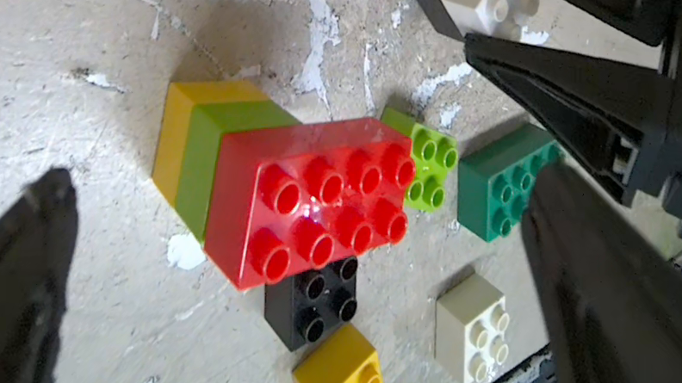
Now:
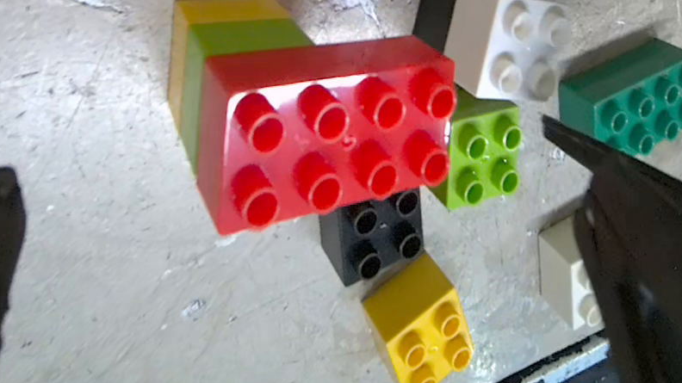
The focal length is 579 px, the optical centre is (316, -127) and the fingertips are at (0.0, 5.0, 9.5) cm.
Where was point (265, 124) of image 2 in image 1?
[287, 189]
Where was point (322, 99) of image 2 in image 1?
[323, 168]
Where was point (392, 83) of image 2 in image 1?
[371, 155]
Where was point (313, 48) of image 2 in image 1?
[308, 126]
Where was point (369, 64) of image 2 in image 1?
[352, 140]
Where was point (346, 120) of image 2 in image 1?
[340, 186]
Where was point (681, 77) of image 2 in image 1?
[549, 155]
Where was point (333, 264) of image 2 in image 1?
[278, 332]
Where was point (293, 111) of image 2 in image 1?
[300, 179]
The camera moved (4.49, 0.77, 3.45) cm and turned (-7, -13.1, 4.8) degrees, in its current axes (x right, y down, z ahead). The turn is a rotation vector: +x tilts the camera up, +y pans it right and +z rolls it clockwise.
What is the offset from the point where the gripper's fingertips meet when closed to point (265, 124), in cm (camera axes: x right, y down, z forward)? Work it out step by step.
In image 1: (287, 189)
Lens distortion: small
Corrected for the turn = (287, 189) rotated by (7, 13.1, -4.8) degrees = (441, 103)
Disparity in x = 441 - 265 = 176 px
Pixels from centre = 441 - 316 = 125 px
Depth = (focal length * move right - pixels from centre * move ahead) / disparity = (579 * 4.49 - 125 * 3.45) / 176 = (2599.71 - 431.25) / 176 = 2168.46 / 176 = 12.3 cm
Right of the camera: about -1.1 cm
Down from the camera: about 5.0 cm
From the fingertips = (right, down, depth) - fingertips = (-1.1, 5.0, 12.3) - (0.0, 5.0, 9.5) = (-1.1, 0.0, 2.8) cm
Would the fingertips close on that exact spot? no
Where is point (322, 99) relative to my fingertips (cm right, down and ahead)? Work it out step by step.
In image 1: (323, 168)
Lens distortion: small
Corrected for the turn = (323, 168) rotated by (7, 13.1, -4.8) degrees = (476, 85)
Disparity in x = 476 - 322 = 154 px
Pixels from centre = 476 - 316 = 160 px
Depth = (focal length * move right - pixels from centre * move ahead) / disparity = (579 * 4.49 - 160 * 3.45) / 154 = (2599.71 - 552) / 154 = 2047.71 / 154 = 13.3 cm
Right of the camera: about 0.1 cm
Down from the camera: about 4.9 cm
From the fingertips = (right, down, depth) - fingertips = (0.1, 4.9, 13.3) - (0.0, 5.0, 9.5) = (0.1, -0.1, 3.8) cm
Would the fingertips close on that exact spot? no
